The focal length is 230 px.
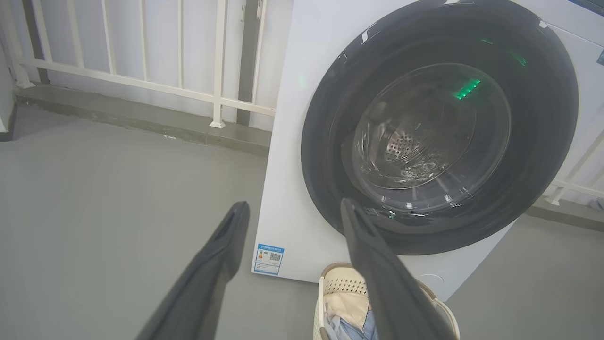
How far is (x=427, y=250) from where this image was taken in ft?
1.600

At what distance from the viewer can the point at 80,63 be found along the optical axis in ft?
3.375

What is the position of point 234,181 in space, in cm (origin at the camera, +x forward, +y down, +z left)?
(99.3, 7.9, 28.0)

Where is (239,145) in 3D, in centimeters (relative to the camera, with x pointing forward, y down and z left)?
(113.5, -8.4, 29.5)

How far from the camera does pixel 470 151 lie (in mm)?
458

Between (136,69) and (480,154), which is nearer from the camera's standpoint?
(480,154)

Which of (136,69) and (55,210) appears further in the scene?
(136,69)

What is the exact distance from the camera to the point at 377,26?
321 millimetres

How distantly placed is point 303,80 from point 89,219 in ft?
2.426

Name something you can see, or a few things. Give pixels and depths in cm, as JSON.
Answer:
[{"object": "white metal railing", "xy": [142, 47], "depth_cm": 101.2}]

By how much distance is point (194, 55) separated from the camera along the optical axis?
104.5 centimetres

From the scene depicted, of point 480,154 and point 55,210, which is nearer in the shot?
point 480,154

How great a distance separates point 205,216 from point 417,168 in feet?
2.136

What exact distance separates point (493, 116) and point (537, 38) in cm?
13.8

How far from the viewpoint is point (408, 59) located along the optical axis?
0.353 metres

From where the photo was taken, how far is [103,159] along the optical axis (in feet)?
3.014

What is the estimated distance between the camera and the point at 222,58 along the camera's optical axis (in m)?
1.017

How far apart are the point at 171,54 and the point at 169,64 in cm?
4.8
